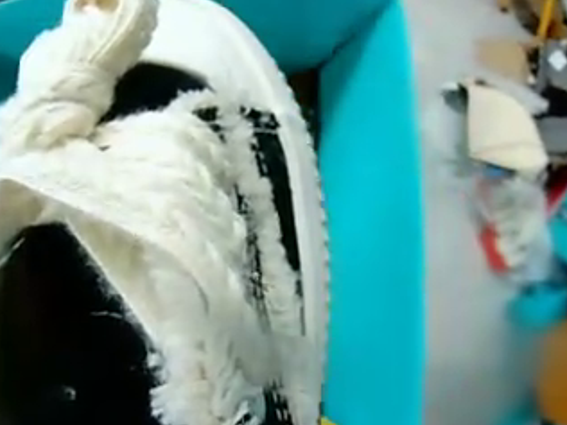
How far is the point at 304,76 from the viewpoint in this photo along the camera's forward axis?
1.109 ft

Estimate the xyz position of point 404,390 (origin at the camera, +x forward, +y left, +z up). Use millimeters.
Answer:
(199, -72, -103)

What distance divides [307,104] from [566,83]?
49.55 inches

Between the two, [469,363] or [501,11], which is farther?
[501,11]

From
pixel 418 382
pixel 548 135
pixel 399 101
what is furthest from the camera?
pixel 548 135

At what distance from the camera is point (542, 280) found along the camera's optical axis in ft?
3.770

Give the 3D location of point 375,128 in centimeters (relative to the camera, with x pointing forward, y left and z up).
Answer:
(23.8, -5.9, 5.6)

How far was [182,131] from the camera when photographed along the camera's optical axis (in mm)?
67

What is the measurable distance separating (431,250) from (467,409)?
25.64 inches

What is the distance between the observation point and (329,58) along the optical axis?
0.305 m

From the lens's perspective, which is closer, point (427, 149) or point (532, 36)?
point (427, 149)

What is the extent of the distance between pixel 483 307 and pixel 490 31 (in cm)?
117.9

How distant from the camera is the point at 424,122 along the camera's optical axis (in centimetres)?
123.1

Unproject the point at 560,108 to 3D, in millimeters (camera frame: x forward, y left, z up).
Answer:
(1123, -1017, 453)

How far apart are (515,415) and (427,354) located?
589mm

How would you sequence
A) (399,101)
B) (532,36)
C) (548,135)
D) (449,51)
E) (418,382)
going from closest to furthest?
(418,382)
(399,101)
(548,135)
(449,51)
(532,36)

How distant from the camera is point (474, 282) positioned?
1216mm

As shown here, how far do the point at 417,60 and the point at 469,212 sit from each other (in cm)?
58.7

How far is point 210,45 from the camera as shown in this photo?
0.085 meters

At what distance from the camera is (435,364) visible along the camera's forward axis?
1.175 metres

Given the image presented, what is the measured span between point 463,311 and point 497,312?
0.171 m

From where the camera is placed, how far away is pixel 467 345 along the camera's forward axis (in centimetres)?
119.8
